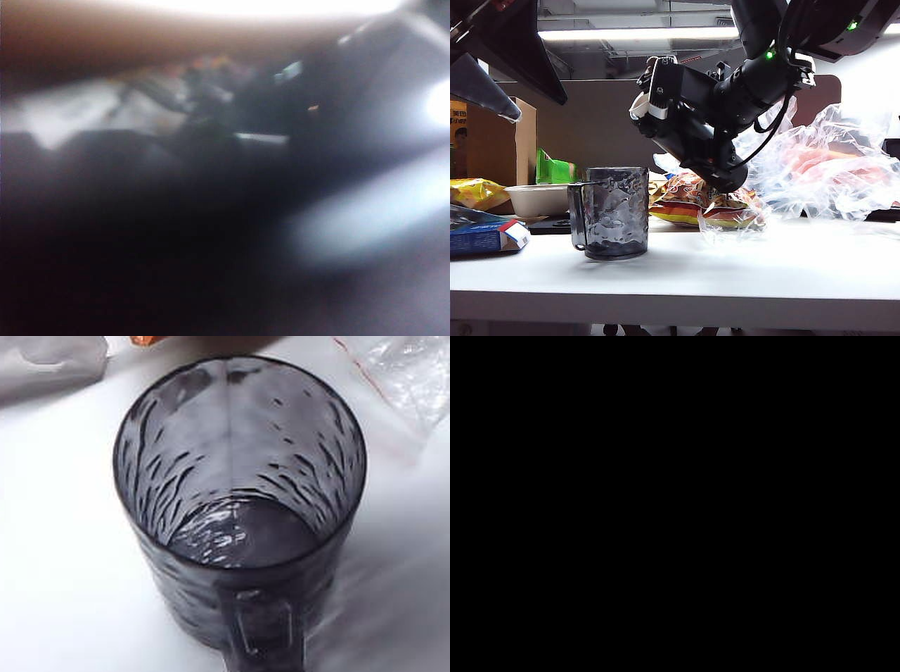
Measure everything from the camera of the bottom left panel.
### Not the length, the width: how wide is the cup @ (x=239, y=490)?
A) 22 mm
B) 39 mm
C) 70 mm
C)

